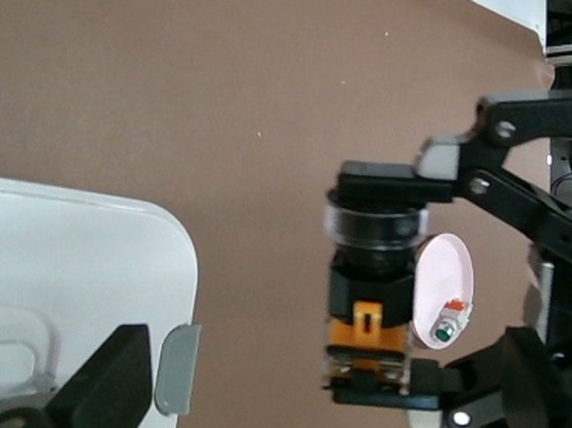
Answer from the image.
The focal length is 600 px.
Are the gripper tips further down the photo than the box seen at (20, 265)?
Yes.
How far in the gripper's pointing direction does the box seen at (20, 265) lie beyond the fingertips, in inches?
7.4 inches more.
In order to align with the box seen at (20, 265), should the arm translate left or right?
I'd say left.
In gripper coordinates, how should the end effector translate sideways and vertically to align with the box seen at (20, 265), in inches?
Move 7.7 inches to the left and 1.3 inches down.
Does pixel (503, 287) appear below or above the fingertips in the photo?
Pixel (503, 287) appears above the fingertips in the photo.
